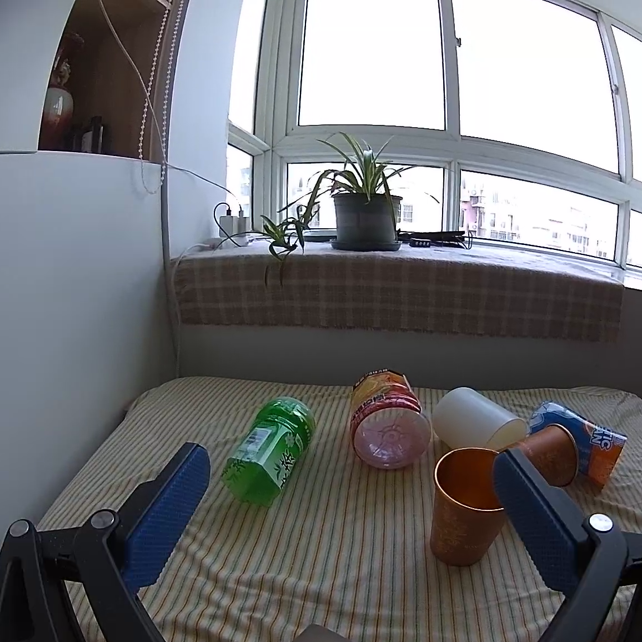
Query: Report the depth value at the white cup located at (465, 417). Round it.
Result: 35cm.
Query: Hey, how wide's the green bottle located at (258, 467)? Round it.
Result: 5cm.
